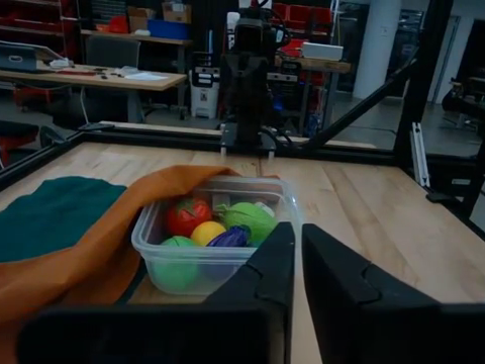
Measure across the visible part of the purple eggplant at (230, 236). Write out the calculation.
True span ~ 3.5 cm
Edge pixels: (215, 236), (249, 236)
Span in pixels = 249 - 215 = 34 px
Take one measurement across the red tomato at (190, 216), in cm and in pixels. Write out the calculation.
True span ~ 5.3 cm
Edge pixels: (167, 216), (212, 216)
Span in pixels = 212 - 167 = 45 px
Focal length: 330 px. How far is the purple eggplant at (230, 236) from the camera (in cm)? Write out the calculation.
Depth = focal length * true span / span in pixels = 330 * 3.5 / 34 = 34.0 cm
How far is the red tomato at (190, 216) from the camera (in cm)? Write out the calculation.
Depth = focal length * true span / span in pixels = 330 * 5.3 / 45 = 38.9 cm
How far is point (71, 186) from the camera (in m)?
0.50
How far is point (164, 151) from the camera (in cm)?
71.3
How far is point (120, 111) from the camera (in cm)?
254.6
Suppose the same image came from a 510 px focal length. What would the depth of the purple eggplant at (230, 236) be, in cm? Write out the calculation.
Depth = focal length * true span / span in pixels = 510 * 3.5 / 34 = 52.5 cm
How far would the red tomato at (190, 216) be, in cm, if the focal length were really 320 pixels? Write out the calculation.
Depth = focal length * true span / span in pixels = 320 * 5.3 / 45 = 37.7 cm
